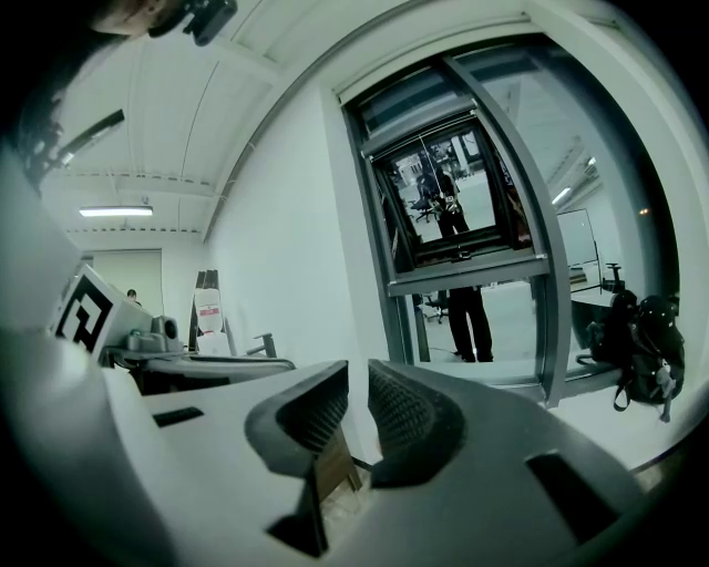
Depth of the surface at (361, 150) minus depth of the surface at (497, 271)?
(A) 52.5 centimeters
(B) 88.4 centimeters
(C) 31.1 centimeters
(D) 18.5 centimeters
C
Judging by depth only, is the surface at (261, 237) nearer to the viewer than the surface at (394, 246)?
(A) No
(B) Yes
A
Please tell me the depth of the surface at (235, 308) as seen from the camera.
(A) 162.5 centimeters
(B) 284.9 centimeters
A
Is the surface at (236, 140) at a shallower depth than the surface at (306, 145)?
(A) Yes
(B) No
B
